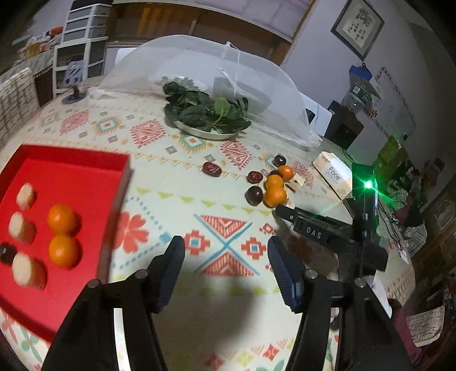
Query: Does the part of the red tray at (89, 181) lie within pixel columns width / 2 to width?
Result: no
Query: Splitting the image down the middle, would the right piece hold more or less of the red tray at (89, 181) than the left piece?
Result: less
